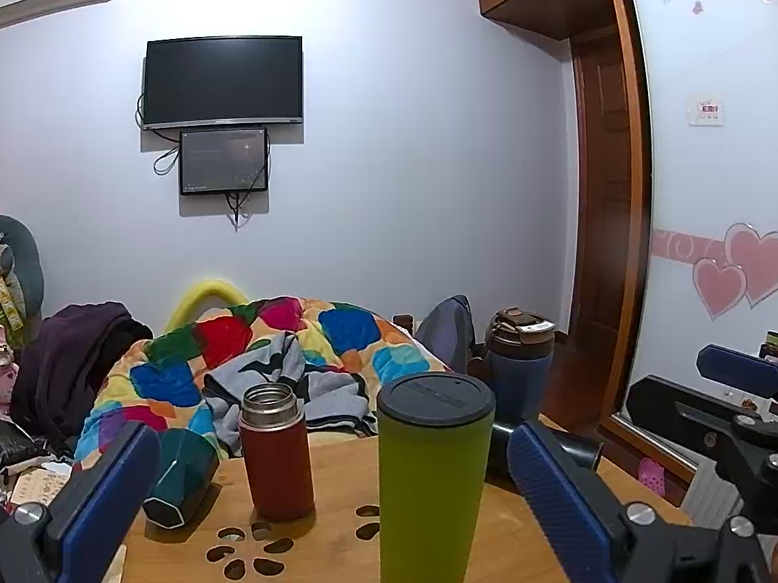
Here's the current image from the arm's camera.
[request] Would the red flask located at (275, 452) turn out narrow enough for fingers spreading to 4 cm? (Y/N)
[reply] N.
[request] Versus the red flask located at (275, 452), is the green cup located at (435, 493) further right or further left in the image?
[reply] Right.
[request] The spot occupied by the dark teal cup located at (182, 482) is where the red flask located at (275, 452) needs to end up; what move in the camera's left/right, up/down and forward/back directions gets it there?
[reply] Left 9.2 cm / down 4.0 cm / forward 0.7 cm.
[request] Camera-relative depth: does the green cup located at (435, 493) move closer or farther to get to the red flask located at (275, 452)?
[reply] Farther.
